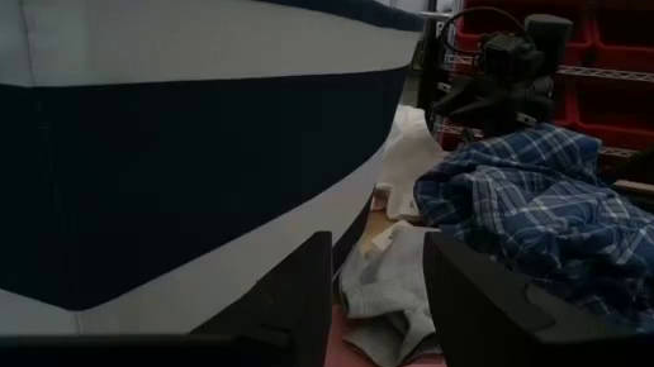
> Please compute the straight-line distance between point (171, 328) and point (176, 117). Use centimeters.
Approx. 7 centimeters
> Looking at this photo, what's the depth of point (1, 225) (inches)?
Approx. 4 inches
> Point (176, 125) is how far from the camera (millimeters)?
Approx. 119 millimeters
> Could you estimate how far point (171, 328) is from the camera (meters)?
Approx. 0.14 meters
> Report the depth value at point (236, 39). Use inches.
Approx. 5 inches
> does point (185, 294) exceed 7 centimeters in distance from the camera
Yes
